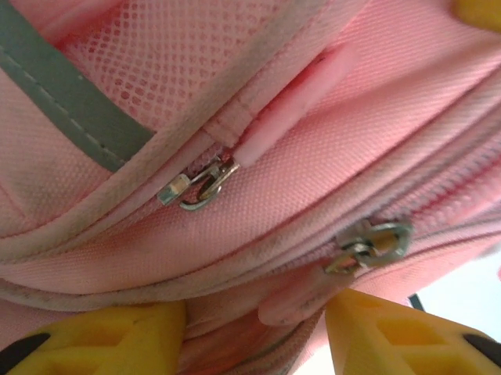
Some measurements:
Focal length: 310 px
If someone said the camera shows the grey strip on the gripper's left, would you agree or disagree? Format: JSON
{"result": "agree"}
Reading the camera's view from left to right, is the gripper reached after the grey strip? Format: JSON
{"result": "yes"}
